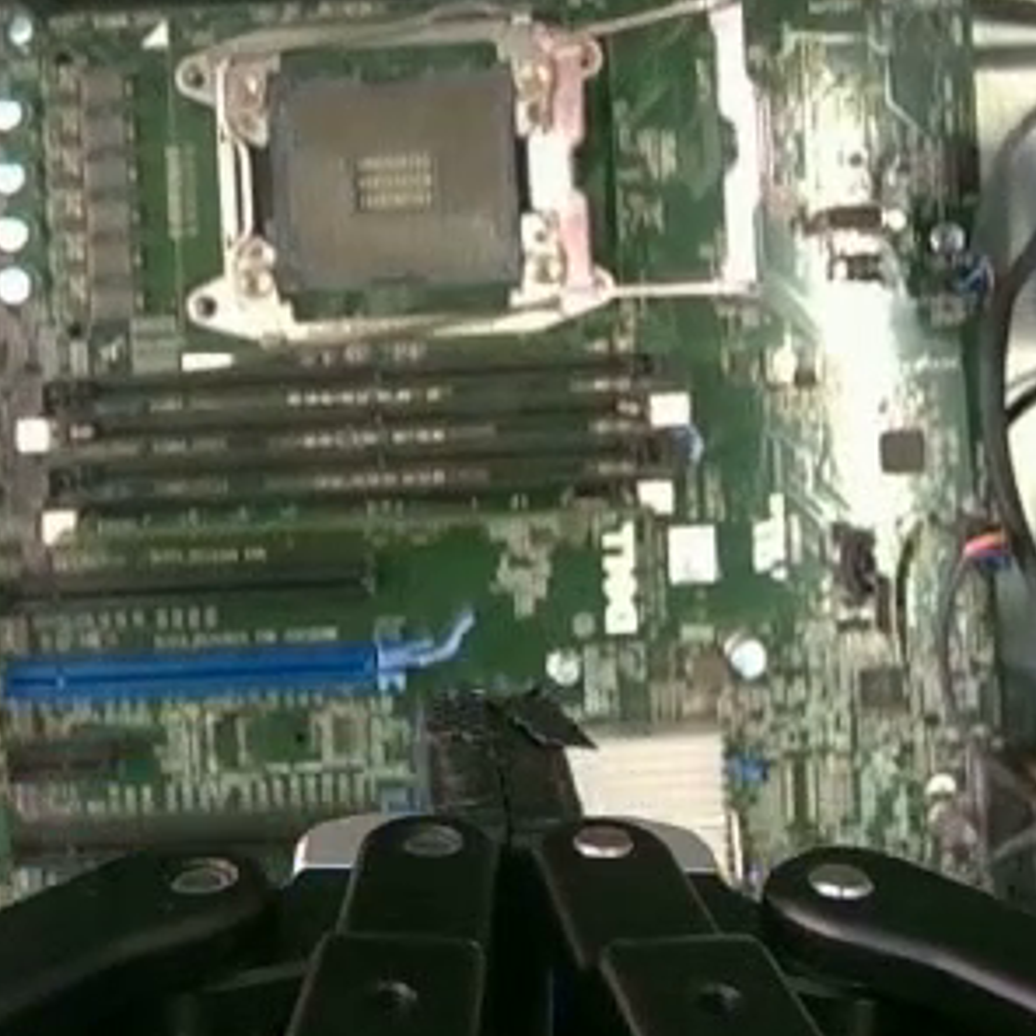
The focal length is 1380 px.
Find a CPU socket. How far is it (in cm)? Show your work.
Pixel: (400, 194)
Edge pixels: (220, 187), (573, 171)
Size in the image = sqrt((573 - 220)^2 + (187 - 171)^2) = 353 px
Actual size ≈ 8.5 cm
Depth = focal length * actual size / size in the image = 1380 * 8.5 / 353 = 33.2 cm
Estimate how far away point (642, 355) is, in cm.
32.8
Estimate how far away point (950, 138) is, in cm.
33.7
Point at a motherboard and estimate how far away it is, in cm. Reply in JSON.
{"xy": [400, 264], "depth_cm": 33.3}
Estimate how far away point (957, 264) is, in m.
0.34
